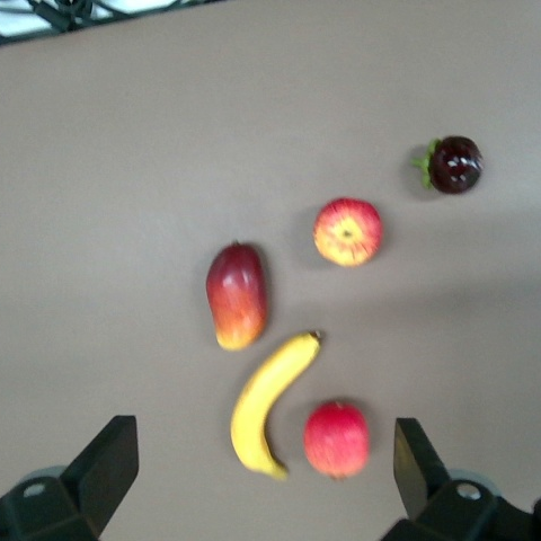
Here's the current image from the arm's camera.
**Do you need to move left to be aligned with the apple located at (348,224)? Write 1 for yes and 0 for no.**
0

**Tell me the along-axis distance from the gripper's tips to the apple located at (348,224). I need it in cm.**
29.8 centimeters

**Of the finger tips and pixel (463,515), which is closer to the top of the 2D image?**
the finger tips

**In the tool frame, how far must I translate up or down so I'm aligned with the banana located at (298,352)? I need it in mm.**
down by 55 millimeters

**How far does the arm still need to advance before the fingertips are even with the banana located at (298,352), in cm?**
33.4 centimeters

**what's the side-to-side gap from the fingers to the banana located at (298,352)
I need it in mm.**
right by 15 millimeters

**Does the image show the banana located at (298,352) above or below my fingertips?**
above

